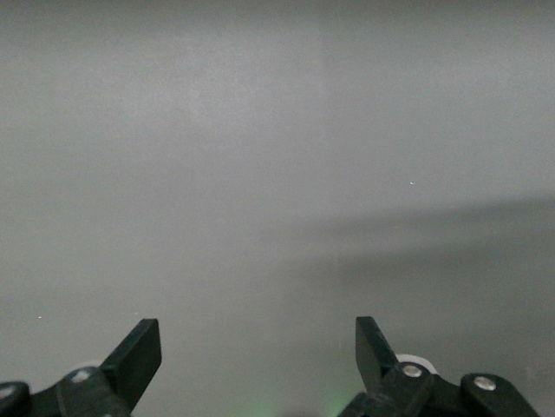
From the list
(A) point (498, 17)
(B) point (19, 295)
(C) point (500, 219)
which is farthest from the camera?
(B) point (19, 295)

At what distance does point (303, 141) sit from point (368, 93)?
0.129m

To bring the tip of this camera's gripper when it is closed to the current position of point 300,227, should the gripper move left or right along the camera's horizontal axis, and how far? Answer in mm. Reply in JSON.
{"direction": "right", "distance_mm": 45}

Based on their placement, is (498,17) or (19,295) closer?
(498,17)

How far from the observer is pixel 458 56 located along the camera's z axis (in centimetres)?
52.7

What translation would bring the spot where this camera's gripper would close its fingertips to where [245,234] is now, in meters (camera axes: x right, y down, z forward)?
(-0.050, -0.023, 0.425)

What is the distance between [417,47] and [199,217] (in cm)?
45.2

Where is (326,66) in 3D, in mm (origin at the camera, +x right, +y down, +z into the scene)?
(74, -232, 534)

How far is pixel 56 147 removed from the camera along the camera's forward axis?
1.856ft

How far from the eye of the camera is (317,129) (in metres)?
0.553

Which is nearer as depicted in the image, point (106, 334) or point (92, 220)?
point (92, 220)

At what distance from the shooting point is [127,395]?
4.83 inches

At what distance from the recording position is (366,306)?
61.1 cm

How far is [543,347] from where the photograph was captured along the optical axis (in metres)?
0.622

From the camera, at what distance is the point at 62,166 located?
0.572 m

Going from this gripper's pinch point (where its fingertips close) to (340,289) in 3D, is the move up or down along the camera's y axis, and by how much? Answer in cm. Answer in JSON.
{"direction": "down", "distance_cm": 7.7}

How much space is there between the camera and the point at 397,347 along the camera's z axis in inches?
24.65

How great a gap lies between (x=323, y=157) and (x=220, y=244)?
23.3 cm

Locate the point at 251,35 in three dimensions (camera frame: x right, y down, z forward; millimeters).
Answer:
(-46, -279, 527)

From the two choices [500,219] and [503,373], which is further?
[503,373]

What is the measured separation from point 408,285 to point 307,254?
0.631 ft

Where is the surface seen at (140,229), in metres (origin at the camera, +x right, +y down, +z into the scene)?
(-0.247, 0.031, 0.591)

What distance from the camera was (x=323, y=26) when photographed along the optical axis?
1.715 ft

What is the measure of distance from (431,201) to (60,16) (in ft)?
2.209

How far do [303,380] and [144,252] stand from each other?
15.09 inches

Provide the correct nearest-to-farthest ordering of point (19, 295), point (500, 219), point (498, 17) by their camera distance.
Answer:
point (498, 17) < point (500, 219) < point (19, 295)

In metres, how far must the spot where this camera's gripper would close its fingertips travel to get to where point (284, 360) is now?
0.520
